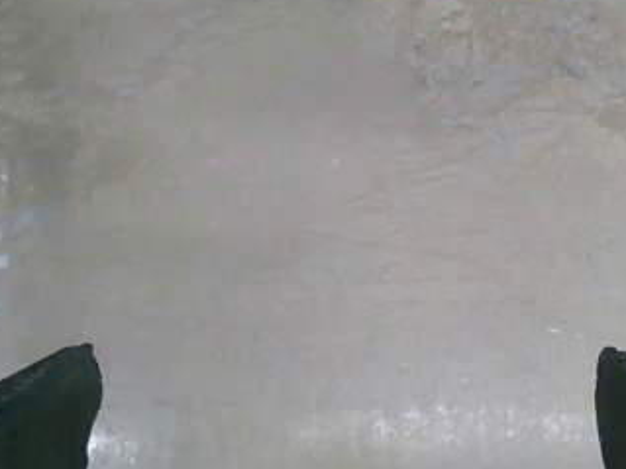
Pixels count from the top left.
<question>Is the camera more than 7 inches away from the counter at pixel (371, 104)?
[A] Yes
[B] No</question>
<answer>A</answer>
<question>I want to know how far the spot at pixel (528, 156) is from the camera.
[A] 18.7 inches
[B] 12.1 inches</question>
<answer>B</answer>
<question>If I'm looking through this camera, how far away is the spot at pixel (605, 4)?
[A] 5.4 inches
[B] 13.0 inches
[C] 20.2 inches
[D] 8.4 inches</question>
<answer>B</answer>
